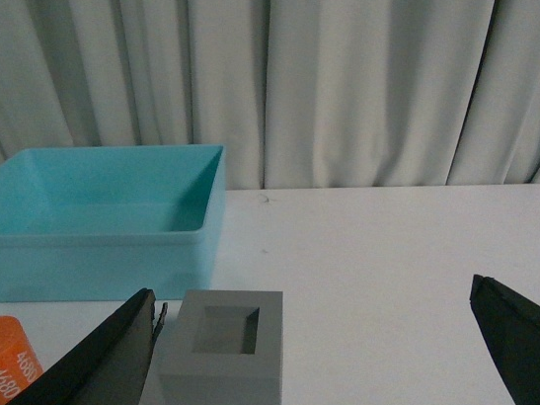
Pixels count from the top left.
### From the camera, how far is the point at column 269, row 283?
Around 0.489 m.

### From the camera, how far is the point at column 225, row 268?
Around 0.514 m.

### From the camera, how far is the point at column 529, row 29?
Around 0.538 m.

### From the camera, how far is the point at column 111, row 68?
Around 0.574 m.

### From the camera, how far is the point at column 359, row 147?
Around 0.655 m.

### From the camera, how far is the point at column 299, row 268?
Around 0.513 m.

